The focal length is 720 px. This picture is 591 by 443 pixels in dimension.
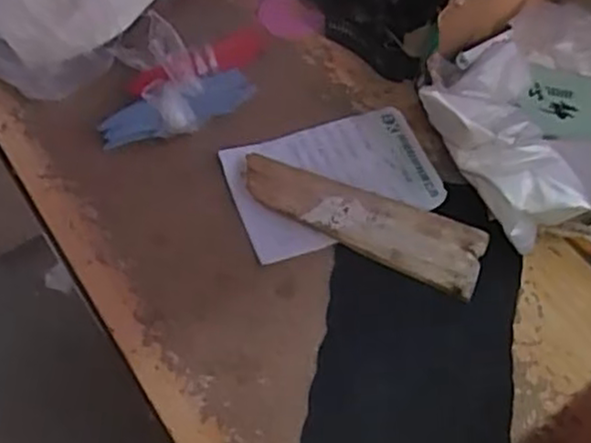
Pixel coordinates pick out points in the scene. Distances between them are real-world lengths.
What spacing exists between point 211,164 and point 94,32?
0.160 m

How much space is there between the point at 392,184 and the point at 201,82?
211 millimetres

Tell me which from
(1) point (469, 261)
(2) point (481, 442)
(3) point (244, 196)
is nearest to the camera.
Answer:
(2) point (481, 442)

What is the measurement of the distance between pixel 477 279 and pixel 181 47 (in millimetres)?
367

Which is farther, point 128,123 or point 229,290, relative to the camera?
point 128,123

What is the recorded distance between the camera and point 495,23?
732mm

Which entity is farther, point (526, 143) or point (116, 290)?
point (116, 290)

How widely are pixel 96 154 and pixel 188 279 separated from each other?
0.169 meters

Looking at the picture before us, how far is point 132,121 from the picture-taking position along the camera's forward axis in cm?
71.1

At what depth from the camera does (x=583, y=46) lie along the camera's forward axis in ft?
2.330

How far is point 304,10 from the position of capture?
2.650ft

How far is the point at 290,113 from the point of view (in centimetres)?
74.5

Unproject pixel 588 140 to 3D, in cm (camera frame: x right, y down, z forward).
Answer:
(28.0, -7.8, 66.9)

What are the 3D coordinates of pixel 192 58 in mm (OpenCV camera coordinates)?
(-101, -161, 731)

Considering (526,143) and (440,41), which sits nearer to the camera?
(526,143)

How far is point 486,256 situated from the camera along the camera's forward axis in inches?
24.69

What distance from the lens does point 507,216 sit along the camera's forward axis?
1.912ft

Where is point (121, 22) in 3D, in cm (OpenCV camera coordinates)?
(-16.1, -18.7, 69.9)

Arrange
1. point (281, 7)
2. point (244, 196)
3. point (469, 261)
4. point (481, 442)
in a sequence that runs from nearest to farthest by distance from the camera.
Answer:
point (481, 442) → point (469, 261) → point (244, 196) → point (281, 7)

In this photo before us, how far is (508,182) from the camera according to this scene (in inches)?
22.50

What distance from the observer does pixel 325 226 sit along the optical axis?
0.651 meters

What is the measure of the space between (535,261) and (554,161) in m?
0.122

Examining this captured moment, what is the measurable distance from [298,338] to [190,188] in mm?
182
